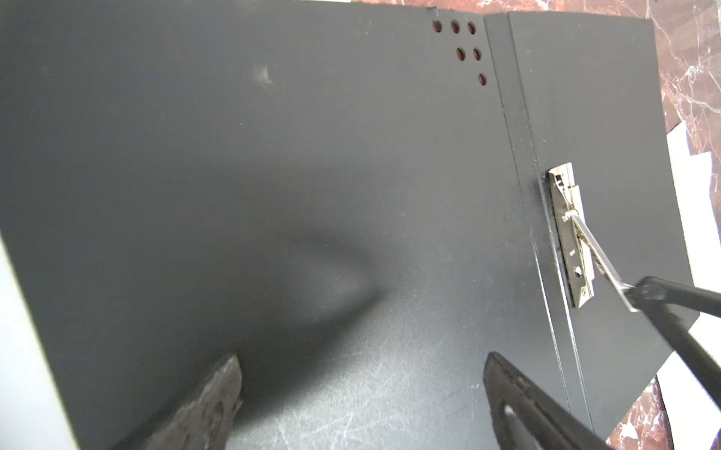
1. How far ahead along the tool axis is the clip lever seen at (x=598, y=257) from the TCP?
8.3 centimetres
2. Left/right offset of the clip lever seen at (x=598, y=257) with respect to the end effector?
right 16.7 centimetres
